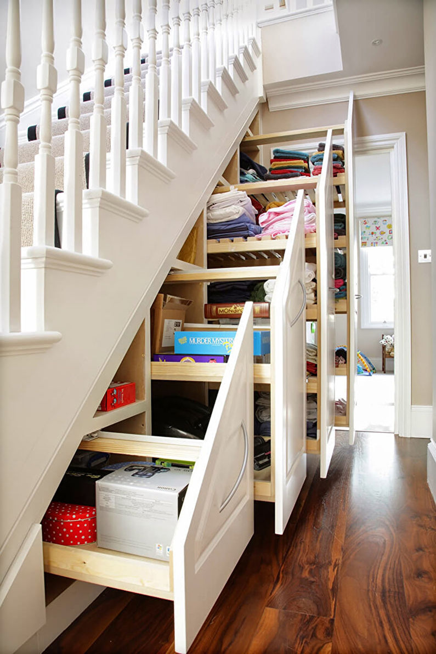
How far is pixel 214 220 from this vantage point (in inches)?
77.9

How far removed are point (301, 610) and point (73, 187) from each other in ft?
3.70

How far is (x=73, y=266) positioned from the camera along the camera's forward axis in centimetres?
102

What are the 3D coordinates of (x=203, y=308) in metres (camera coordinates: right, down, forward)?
(-0.06, -0.08, 1.92)

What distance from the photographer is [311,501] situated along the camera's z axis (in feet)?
5.73

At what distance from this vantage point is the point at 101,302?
115 centimetres

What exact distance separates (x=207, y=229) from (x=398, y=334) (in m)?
1.56

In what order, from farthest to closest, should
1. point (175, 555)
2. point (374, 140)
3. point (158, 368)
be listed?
point (374, 140) > point (158, 368) > point (175, 555)

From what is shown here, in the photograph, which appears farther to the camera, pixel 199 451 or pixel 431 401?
pixel 431 401

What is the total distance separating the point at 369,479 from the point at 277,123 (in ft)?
7.83

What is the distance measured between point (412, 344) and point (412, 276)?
0.43 metres

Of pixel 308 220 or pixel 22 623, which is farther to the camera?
pixel 308 220

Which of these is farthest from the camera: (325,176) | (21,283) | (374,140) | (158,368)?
(374,140)

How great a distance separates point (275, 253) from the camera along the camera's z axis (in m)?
2.20

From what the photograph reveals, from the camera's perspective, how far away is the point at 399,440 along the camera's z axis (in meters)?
2.74

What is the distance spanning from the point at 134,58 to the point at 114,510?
1267 mm

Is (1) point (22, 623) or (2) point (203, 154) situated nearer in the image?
(1) point (22, 623)

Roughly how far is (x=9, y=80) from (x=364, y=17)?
2.05 m

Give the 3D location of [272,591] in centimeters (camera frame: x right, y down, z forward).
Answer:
(14, 67, 114)

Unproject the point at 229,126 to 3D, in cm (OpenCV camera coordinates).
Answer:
(6, -100, 223)

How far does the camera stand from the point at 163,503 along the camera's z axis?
967 mm

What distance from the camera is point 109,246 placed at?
3.88ft

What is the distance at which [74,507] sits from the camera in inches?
42.2
